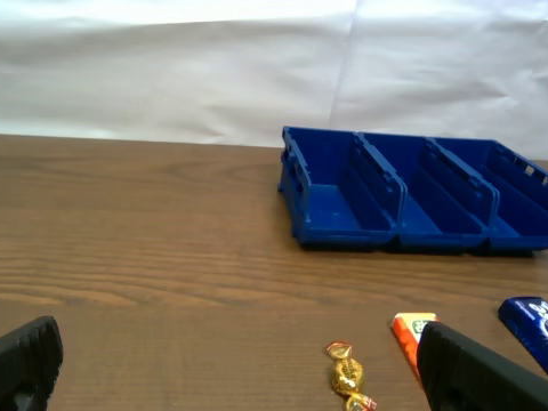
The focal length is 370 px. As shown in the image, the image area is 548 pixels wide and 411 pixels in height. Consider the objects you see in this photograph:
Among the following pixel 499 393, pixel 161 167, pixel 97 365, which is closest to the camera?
pixel 499 393

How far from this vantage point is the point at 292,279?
0.37m

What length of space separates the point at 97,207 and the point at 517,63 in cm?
68.9

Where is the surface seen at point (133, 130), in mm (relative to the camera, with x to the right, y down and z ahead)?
(-232, -123, 585)

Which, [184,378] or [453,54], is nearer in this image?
[184,378]

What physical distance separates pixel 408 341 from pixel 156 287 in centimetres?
22.0

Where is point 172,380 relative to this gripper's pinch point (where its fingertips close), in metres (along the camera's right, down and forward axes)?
(-0.062, 0.090, 0.161)

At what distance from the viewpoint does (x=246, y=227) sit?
43.1 cm

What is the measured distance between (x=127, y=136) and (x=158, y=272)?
0.33 meters

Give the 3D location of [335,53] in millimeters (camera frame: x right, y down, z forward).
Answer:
(92, -235, 581)

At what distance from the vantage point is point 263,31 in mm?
545

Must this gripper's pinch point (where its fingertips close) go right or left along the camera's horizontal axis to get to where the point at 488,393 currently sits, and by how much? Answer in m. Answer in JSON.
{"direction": "right", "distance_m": 0.049}

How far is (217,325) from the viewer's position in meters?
0.30

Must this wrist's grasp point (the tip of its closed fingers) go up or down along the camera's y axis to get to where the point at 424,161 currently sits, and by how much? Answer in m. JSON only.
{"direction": "up", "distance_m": 0.096}

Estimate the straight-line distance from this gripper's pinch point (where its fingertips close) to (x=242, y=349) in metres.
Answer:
0.21

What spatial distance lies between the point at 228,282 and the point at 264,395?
115 millimetres

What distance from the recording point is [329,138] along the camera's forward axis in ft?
1.68

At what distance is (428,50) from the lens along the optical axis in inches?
23.94

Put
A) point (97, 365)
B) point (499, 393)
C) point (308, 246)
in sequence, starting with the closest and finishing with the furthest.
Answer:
point (499, 393) < point (97, 365) < point (308, 246)

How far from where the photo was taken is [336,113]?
2.085ft

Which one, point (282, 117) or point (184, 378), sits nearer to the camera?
point (184, 378)

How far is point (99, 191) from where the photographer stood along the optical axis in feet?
1.47

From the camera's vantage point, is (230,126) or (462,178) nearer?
(462,178)

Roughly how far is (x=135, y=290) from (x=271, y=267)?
13.5cm

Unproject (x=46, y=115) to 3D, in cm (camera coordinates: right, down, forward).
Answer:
(-35.9, -14.2, 54.6)

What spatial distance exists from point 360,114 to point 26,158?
20.75 inches

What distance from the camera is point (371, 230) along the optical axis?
43.4 cm
